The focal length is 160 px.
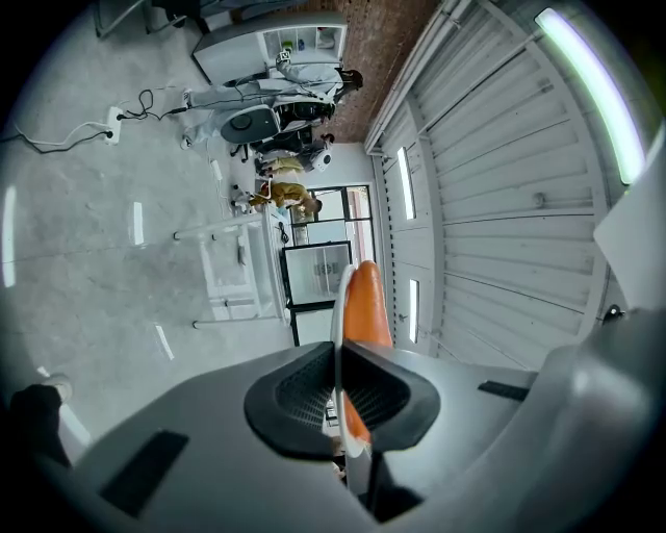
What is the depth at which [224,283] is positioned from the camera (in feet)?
4.741

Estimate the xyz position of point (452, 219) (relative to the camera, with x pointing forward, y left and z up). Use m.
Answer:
(1.796, -1.611, 0.637)

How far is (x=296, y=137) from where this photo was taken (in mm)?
1607

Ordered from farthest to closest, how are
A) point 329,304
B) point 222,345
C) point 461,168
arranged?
point 461,168, point 222,345, point 329,304

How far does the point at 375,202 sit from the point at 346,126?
1.911 m

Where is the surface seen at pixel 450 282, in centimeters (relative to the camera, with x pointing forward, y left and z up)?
(198.6, -170.1, -24.7)

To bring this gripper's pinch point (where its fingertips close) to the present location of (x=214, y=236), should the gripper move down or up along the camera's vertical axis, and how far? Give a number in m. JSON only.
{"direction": "up", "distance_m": 0.346}

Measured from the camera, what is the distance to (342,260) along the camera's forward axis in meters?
1.229

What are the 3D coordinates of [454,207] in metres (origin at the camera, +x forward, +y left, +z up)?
(1.721, -1.603, 0.776)

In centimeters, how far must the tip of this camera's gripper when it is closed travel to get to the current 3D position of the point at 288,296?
97.9

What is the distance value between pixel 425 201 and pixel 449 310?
5.853ft

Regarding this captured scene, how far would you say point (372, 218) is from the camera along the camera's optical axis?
3.927m

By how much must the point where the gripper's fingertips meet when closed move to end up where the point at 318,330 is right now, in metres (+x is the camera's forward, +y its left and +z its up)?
(0.866, 0.104, -0.369)

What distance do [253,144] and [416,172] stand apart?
2601 mm

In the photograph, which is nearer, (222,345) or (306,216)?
(222,345)

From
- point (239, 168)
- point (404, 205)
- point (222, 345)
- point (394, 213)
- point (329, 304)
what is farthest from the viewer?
point (394, 213)

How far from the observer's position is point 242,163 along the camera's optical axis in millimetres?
1994

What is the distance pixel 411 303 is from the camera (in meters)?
2.471

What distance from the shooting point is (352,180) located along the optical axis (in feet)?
11.796

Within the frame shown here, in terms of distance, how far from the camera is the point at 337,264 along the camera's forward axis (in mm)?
1230

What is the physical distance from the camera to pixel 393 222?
3.472 meters

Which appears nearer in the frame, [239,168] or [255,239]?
[255,239]

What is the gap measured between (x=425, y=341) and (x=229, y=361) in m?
2.961

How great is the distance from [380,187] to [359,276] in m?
4.107

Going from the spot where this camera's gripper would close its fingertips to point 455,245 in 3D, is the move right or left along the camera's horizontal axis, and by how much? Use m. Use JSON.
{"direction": "right", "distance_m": 1.648}

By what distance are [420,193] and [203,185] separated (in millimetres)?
3006

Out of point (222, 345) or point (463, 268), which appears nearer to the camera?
point (222, 345)
